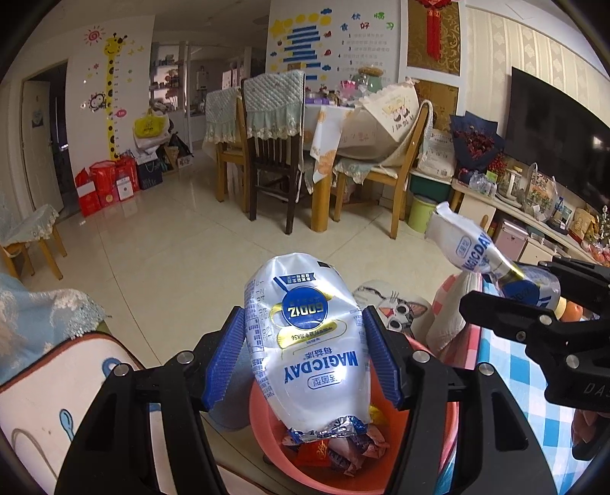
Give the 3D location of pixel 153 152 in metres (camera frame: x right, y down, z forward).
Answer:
(-1.816, -1.181, 2.155)

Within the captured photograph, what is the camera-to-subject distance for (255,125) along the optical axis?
1.108m

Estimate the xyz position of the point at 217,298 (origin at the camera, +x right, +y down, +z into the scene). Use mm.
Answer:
(-393, 204, 971)

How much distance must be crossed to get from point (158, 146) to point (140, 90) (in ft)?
2.643

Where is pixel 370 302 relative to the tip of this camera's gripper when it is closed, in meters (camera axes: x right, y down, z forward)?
(0.182, 0.108, 0.516)

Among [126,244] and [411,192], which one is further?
[411,192]

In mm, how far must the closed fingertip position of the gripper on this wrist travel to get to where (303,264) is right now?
30

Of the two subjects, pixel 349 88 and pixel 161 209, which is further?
pixel 161 209

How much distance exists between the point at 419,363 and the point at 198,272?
3.919ft

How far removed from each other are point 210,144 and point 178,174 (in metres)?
1.283

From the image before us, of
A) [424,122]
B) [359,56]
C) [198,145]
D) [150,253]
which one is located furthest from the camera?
[198,145]

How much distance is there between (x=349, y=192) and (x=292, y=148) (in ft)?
2.556

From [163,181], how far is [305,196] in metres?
2.002

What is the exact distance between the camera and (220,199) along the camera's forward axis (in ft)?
6.050

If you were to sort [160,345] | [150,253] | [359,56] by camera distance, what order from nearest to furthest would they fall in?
1. [160,345]
2. [150,253]
3. [359,56]

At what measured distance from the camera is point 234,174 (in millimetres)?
1839

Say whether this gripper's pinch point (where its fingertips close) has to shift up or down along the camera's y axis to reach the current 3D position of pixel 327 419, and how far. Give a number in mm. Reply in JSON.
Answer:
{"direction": "down", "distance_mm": 33}

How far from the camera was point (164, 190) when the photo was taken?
2.076m

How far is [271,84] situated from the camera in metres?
0.933

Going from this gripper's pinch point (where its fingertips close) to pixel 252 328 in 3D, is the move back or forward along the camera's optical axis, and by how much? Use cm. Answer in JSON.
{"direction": "back", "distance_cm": 2.7}

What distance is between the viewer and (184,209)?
5.579ft

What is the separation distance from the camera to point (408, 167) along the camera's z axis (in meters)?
1.221

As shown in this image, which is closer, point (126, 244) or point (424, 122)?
point (424, 122)

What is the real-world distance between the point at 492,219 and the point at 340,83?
1333 millimetres

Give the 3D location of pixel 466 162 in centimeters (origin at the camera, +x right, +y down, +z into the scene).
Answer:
(103.4, -58.3, 118.1)

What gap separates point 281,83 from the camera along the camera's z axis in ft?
2.965

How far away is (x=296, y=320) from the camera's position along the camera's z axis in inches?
4.20
